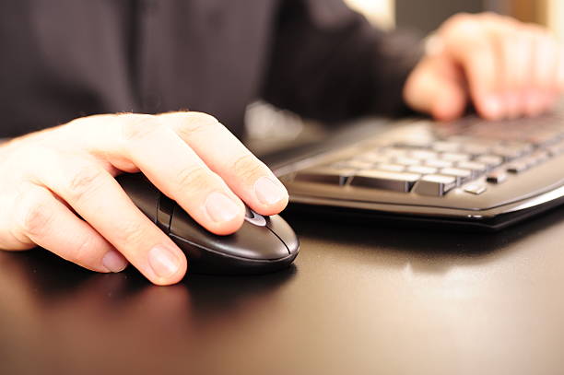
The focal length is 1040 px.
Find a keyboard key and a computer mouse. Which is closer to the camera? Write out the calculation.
Keyboard key: pixel (385, 180), depth ≈ 55.0 cm
Computer mouse: pixel (211, 247), depth ≈ 47.5 cm
Comparison: 47.5 < 55.0
Closer: computer mouse
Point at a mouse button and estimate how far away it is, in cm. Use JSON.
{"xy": [231, 242], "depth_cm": 47.4}
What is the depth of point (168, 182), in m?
0.48
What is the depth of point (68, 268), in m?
0.51
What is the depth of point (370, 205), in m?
0.54
